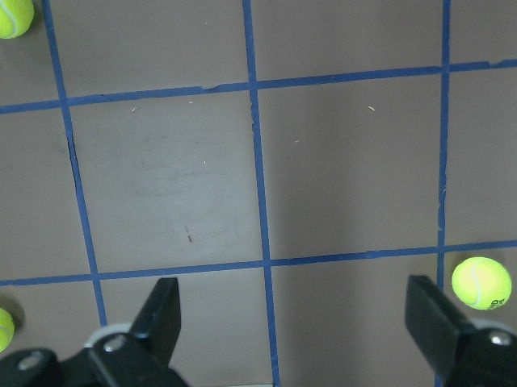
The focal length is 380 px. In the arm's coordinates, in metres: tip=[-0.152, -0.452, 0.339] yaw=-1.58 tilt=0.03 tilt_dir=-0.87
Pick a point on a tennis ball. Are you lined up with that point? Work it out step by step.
Tennis ball: at (481, 281)
Spot straight below the gripper: (274, 172)
Gap right in the picture ≈ 0.254 m
Gap up in the picture ≈ -0.133 m
Picture right, in the arm's axes = (cos(yaw), sin(yaw)) = (cos(-1.58), sin(-1.58)) = (-0.009, -1.000)
Picture up, in the arm's axes = (-sin(yaw), cos(yaw)) = (1.000, -0.009)
Move = gap right · picture right + gap up · picture up = 0.254 · (-0.009, -1.000) + (-0.133) · (1.000, -0.009) = (-0.135, -0.253) m
Target = tip + move = (-0.152, -0.452) + (-0.135, -0.253) = (-0.287, -0.705) m
Distance to move = √((-0.135)² + (-0.253)²) = 0.287 m
Lined up (within 0.02 m)? 0.287 ≥ 0.02, so no
